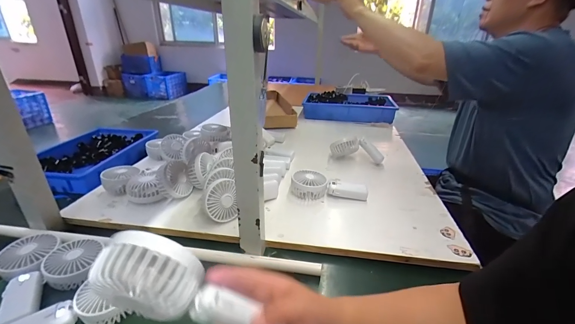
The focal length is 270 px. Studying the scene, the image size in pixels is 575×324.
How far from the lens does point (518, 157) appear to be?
0.739 metres

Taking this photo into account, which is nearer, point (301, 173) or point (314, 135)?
point (301, 173)

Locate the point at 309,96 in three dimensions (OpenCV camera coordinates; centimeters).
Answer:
(11.1, -32.7, 137.7)

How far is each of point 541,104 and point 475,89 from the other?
0.561 ft

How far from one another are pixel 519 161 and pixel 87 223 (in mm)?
1069

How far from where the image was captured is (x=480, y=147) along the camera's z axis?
0.752 metres

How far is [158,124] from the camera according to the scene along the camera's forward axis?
1.249 meters

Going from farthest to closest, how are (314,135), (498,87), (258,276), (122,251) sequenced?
(314,135) → (498,87) → (258,276) → (122,251)

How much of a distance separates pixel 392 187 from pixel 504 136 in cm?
32.7

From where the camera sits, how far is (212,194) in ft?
1.770

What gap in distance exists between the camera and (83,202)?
0.625 meters

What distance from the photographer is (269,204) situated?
0.631 metres

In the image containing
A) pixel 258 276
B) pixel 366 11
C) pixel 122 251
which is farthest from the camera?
pixel 366 11

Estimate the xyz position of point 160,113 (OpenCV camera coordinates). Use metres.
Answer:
(-0.630, -0.239, 1.362)

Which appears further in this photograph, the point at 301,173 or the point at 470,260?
the point at 301,173

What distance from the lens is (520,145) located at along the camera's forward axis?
0.732 metres

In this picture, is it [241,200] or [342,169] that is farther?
[342,169]

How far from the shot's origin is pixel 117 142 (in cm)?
98.0

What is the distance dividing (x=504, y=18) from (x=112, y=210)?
1097 millimetres

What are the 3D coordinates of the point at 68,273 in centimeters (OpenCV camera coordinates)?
(-35.0, 17.8, 43.8)

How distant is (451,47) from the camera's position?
0.603 m

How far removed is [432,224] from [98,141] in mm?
1039

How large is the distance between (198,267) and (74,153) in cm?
87.8
